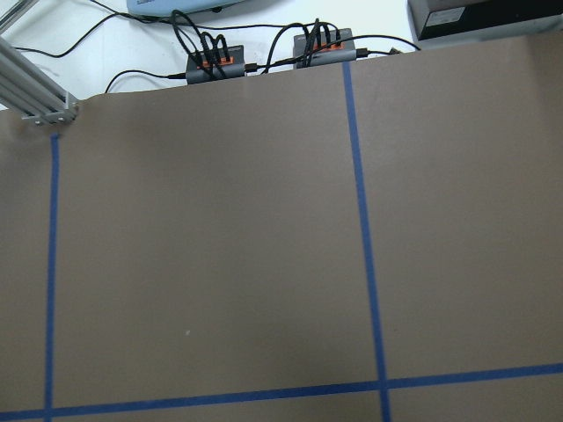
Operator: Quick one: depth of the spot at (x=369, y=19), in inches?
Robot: 26.1 inches.
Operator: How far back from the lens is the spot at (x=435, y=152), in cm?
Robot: 50.9 centimetres.
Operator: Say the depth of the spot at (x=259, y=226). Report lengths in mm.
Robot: 507 millimetres.
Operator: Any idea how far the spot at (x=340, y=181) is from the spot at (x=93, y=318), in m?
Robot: 0.349 metres.
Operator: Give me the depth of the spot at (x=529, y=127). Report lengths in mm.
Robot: 506 millimetres.
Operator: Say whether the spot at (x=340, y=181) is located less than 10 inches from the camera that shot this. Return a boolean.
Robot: False
